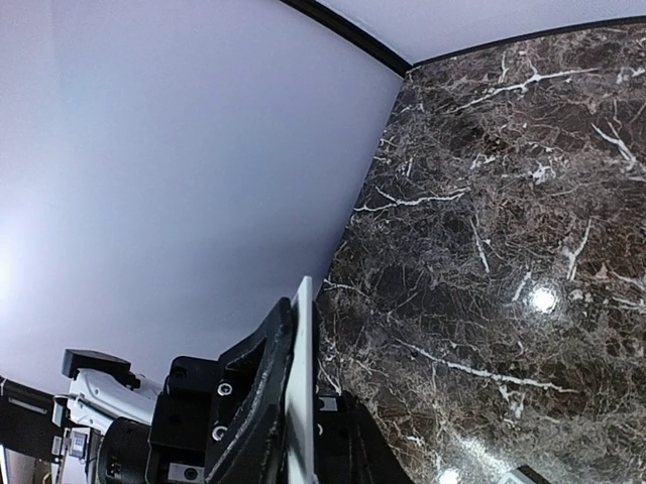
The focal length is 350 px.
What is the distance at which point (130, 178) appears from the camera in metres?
0.577

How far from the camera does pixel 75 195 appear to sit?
21.14 inches

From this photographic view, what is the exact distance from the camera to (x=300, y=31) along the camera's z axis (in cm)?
65.0

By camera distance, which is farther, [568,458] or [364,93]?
[364,93]

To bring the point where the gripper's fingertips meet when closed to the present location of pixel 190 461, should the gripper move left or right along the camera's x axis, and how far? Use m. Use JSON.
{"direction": "left", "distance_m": 0.058}

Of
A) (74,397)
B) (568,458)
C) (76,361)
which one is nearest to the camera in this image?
(568,458)

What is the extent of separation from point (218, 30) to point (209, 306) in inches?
22.15

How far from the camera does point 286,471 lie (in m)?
0.079

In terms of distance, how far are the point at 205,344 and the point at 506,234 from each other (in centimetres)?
60.8

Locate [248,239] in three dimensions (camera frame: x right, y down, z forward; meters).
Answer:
(-0.131, -0.007, 0.692)

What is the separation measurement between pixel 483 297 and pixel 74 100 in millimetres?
743

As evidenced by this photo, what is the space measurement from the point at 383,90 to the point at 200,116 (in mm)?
424

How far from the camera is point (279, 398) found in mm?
94

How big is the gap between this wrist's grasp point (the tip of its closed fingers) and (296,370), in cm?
1.6

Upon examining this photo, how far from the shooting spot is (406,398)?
43.4cm

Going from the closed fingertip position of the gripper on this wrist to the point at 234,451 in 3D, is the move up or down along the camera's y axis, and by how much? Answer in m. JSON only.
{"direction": "down", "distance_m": 0.019}

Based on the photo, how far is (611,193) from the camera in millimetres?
272

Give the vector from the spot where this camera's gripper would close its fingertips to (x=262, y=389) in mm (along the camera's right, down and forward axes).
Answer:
(-16, -7, 5)

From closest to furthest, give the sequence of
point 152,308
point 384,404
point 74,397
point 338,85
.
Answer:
point 74,397 → point 384,404 → point 152,308 → point 338,85

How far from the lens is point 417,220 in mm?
540

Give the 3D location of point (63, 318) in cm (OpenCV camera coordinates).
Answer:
(-50.7, 15.2, 56.3)

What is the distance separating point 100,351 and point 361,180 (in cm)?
68.4

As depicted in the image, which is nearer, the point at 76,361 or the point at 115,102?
the point at 76,361

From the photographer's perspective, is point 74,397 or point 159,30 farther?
point 159,30

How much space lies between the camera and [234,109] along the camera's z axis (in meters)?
0.631

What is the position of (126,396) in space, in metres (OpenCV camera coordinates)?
(-0.192, 0.158, 0.296)

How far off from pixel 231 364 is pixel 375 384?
41.0 cm
